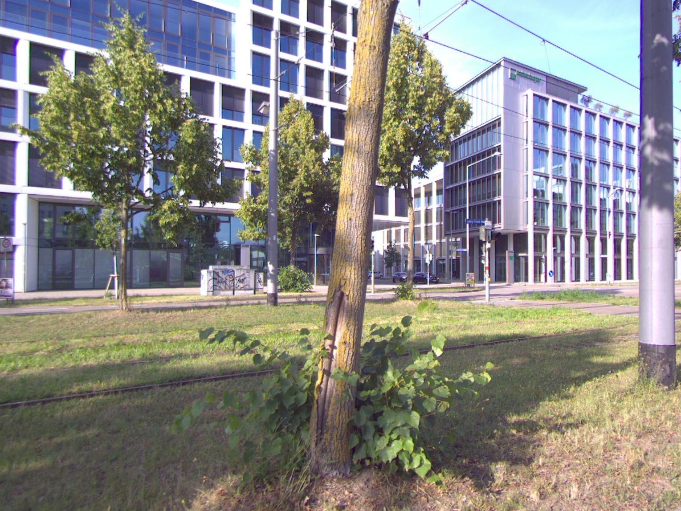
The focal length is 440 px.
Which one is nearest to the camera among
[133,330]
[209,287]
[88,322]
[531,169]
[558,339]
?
[558,339]

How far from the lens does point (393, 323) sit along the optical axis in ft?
33.1

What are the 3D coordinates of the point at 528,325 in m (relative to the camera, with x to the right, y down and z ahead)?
(4.14, 1.50, 9.75)

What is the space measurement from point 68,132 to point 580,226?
2694 inches

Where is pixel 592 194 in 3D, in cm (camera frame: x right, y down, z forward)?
(3809, -895, 6700)

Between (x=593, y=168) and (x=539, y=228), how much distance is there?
14.2 m

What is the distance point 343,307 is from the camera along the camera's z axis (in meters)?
2.73

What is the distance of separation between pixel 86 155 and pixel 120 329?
4568mm

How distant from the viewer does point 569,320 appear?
10848 mm

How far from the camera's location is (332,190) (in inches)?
108

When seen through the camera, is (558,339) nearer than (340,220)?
No

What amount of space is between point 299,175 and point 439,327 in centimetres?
1514

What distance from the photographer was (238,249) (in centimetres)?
3985

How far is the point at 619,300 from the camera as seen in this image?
16475 mm

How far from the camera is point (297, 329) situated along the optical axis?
9.24 meters

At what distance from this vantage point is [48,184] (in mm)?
30574

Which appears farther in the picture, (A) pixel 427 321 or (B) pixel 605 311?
(B) pixel 605 311

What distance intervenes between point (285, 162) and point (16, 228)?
20050 mm

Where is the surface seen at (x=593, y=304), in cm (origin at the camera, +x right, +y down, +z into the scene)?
(861, 160, 1504)

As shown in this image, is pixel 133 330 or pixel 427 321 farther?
pixel 427 321

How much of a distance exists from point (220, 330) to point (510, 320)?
6688 millimetres

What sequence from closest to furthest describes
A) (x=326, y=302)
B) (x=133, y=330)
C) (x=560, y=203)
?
(x=326, y=302), (x=133, y=330), (x=560, y=203)

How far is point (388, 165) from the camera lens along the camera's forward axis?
51.2 feet
